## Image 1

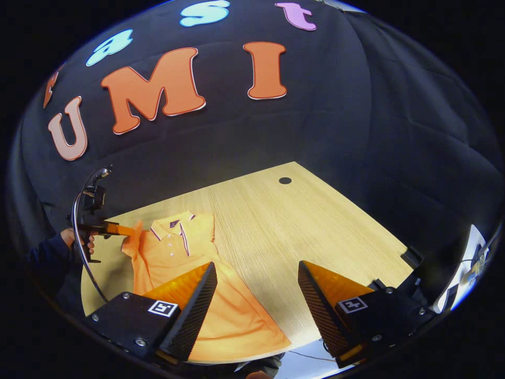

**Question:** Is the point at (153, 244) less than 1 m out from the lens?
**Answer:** Yes

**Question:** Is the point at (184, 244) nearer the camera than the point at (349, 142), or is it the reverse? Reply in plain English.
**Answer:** Of the two, the point at (184, 244) and the point at (349, 142), the one nearest the camera is the point at (184, 244).

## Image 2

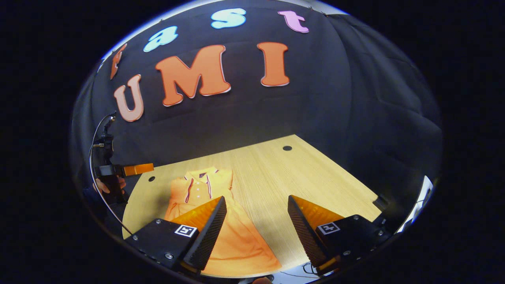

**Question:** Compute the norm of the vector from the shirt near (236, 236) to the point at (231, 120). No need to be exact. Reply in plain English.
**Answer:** The actual distance between the shirt near (236, 236) and the point at (231, 120) is close to 0.56 m.

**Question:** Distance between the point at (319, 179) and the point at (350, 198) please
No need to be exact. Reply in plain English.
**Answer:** The actual distance between the point at (319, 179) and the point at (350, 198) is close to 0.15 m.

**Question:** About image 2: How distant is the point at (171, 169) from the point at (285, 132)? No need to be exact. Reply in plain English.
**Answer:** The point at (285, 132) and the point at (171, 169) sit about 0.72 m from each other.

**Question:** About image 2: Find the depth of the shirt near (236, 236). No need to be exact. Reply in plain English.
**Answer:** Along the camera's viewing axis, the shirt near (236, 236) is 0.25 m out.

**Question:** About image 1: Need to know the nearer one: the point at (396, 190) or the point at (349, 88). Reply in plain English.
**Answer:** Checking the point at (396, 190) against the point at (349, 88), the one with less depth is the point at (349, 88).

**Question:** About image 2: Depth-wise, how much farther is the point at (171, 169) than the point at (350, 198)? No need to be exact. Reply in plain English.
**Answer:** Taking the point at (350, 198) as the reference, the point at (171, 169) is farther away by 0.31 m.

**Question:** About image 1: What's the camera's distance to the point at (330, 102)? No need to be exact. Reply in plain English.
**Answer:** The image puts the point at (330, 102) at a depth of 0.57 m.

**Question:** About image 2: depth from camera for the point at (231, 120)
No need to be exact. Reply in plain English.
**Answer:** From where the picture was taken, the point at (231, 120) is about 0.62 m away.

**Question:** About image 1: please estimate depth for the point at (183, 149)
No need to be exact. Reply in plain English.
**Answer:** The camera sees the point at (183, 149) at a depth of 0.56 m.

